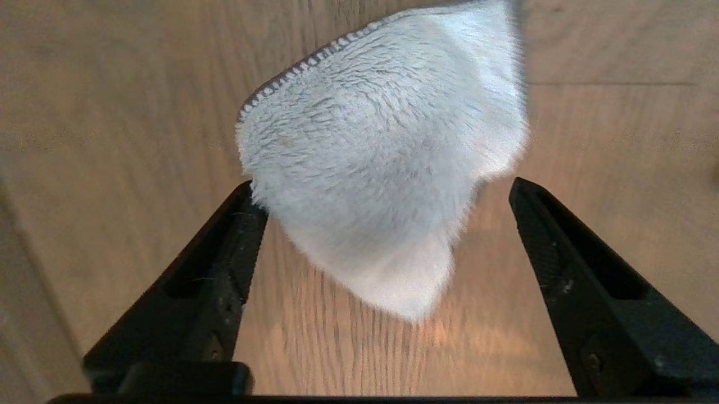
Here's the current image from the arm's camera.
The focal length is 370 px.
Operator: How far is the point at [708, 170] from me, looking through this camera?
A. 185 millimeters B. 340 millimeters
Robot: A
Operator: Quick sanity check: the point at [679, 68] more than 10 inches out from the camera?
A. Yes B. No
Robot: B
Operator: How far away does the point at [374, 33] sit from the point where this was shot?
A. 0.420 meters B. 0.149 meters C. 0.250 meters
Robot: B
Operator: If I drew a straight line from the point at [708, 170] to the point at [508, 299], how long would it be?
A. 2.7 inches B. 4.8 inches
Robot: B
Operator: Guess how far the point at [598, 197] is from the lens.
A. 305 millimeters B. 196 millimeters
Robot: B
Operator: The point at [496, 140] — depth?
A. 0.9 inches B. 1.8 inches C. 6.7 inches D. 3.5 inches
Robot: C
